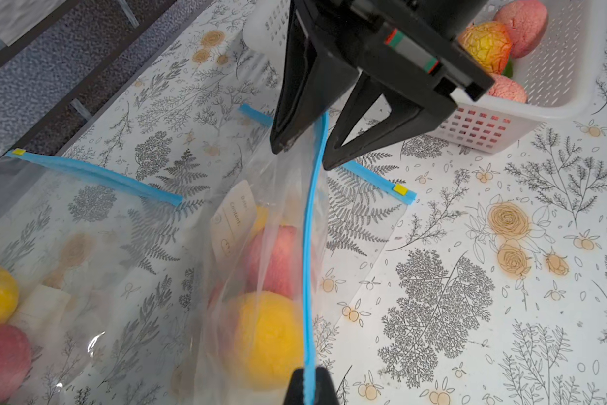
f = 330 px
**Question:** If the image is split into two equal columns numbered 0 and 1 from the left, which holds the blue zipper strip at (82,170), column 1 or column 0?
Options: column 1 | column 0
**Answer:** column 0

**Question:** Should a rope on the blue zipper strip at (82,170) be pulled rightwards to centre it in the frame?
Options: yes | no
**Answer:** yes

